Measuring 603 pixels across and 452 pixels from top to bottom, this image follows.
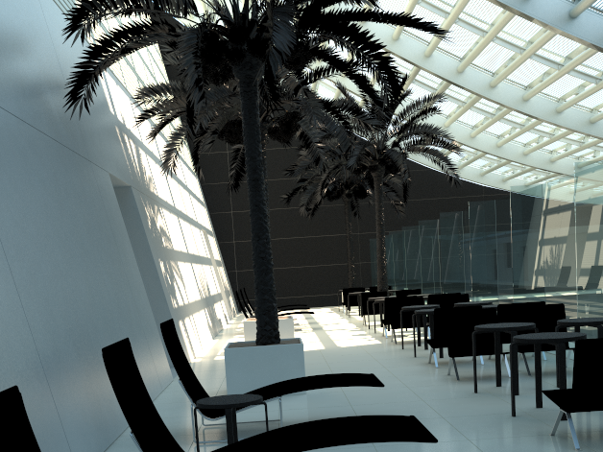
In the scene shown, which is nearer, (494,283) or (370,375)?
(370,375)

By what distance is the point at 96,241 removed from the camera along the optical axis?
406 inches

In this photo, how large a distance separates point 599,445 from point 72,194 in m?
6.35

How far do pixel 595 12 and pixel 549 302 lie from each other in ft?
23.1

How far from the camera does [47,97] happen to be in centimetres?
1021

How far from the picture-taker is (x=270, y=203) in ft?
117

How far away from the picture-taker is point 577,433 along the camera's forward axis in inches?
278

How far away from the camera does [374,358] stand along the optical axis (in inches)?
553

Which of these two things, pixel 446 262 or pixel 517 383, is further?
pixel 446 262

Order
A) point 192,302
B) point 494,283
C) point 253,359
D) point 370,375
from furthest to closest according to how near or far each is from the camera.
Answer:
point 192,302, point 494,283, point 253,359, point 370,375

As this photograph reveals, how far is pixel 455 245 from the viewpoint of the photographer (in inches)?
751

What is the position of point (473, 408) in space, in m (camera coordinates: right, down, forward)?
(1.81, 1.89, 8.60)

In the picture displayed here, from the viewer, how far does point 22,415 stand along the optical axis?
331 cm

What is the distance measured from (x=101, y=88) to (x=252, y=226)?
17.6 ft

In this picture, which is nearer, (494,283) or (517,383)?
(517,383)

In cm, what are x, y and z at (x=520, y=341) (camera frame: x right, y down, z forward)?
(209, 109, 792)

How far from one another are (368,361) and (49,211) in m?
6.78

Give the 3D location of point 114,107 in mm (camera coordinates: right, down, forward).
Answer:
(-3436, -2122, 15982)

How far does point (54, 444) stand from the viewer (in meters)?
6.16

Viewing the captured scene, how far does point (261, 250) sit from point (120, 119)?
6459 mm

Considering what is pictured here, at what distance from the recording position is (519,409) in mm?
8387

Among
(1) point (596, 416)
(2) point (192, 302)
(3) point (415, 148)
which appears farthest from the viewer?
(3) point (415, 148)

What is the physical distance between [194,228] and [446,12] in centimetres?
968
